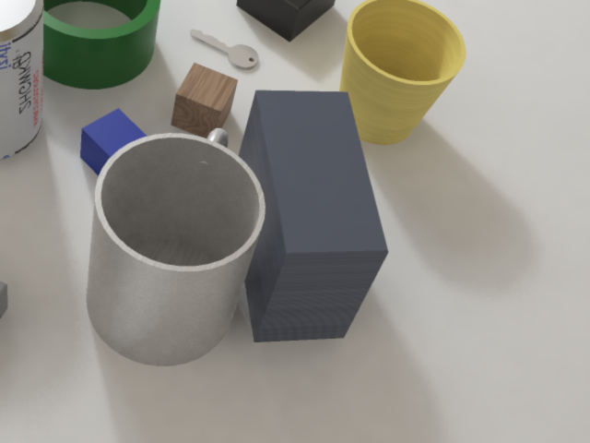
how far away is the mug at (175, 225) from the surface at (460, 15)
Somewhere around 0.330 metres.
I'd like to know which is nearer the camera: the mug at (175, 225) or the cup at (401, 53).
Should be the mug.
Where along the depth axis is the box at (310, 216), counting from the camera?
I'd say 0.529 metres.
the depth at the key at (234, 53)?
Close to 0.717 metres.
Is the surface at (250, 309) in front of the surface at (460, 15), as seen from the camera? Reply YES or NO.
YES
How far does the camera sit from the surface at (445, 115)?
Maybe 0.731 metres.
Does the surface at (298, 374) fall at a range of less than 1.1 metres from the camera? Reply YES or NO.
YES
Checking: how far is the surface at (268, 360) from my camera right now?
Somewhere near 0.585 metres.
